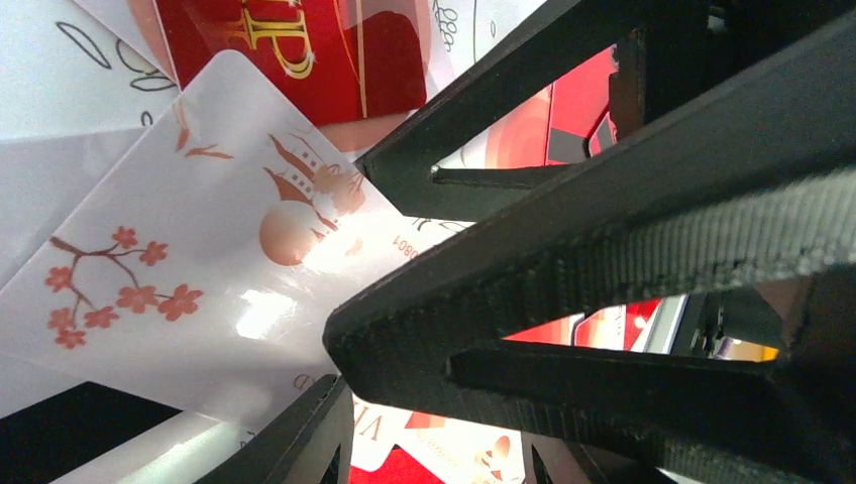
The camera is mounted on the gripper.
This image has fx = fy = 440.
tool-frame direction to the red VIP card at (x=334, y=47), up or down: Up.
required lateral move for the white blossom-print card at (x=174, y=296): Left.
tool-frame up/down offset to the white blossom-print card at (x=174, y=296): Up 32 millimetres.
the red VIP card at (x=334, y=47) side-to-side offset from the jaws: Left 21 millimetres.
